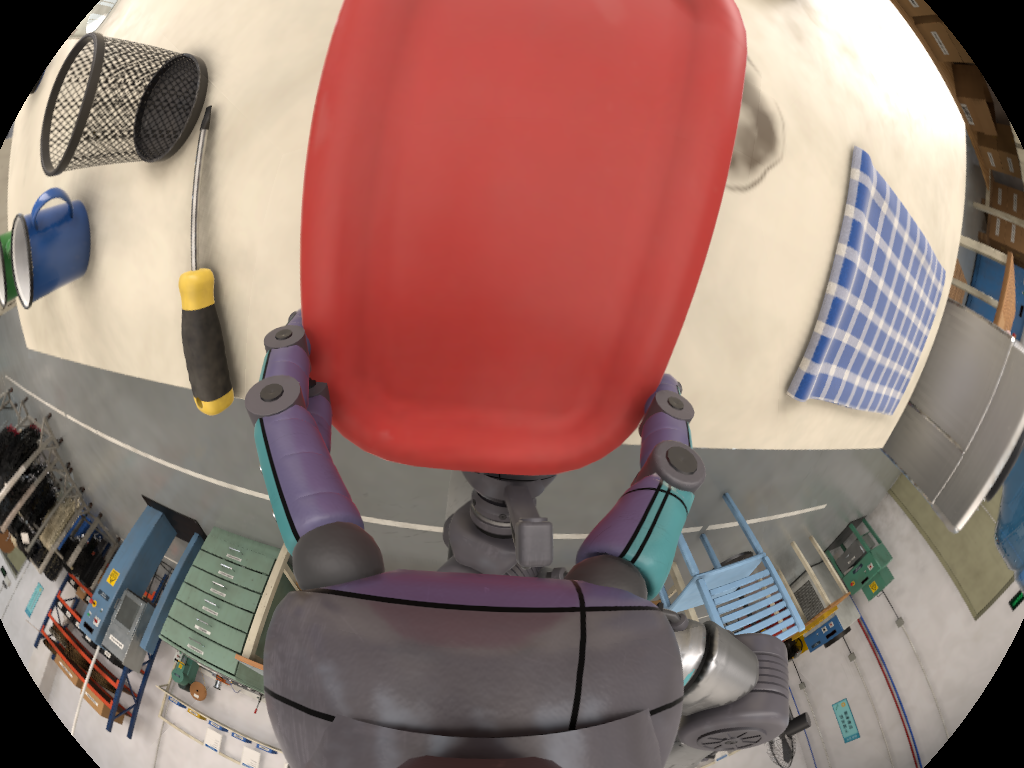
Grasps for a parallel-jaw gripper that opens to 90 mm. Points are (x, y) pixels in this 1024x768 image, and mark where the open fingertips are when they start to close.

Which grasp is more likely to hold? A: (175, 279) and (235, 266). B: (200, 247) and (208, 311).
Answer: A

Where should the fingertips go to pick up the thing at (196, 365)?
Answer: [[176, 292], [240, 299]]

